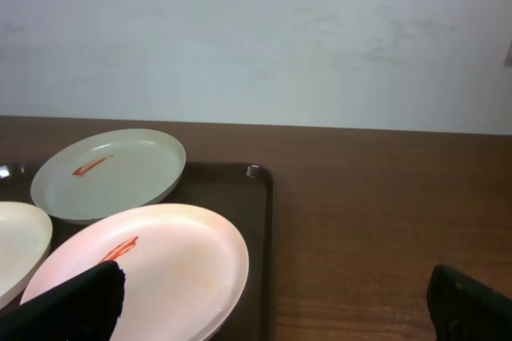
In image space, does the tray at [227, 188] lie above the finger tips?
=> Yes.
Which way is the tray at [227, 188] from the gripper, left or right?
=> To bring the tool in line with the tray at [227, 188], nudge it left.
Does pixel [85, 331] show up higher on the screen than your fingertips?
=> No.
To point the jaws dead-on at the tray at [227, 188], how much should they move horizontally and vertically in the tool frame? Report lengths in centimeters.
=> In the gripper's frame, pointing the fingers straight at the tray at [227, 188] calls for a shift of 6.4 centimeters left and 13.9 centimeters down.
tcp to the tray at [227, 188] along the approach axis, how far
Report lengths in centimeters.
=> Ignoring sideways offset, the tray at [227, 188] is ahead of the fingertips along the approach axis by 30.4 centimeters.
